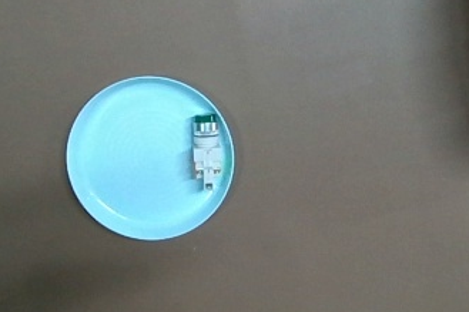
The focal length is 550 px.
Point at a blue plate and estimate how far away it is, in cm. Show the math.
Position in the image: (136, 183)
Opposite edges: (150, 76), (150, 240)
Apparent size = 240 - 76 = 164 px
Physical size: about 18.5 cm
Depth = focal length * physical size / apparent size = 550 * 18.5 / 164 = 62.0 cm
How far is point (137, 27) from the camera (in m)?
0.603
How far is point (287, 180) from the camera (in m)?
0.630
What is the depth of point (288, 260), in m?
0.645
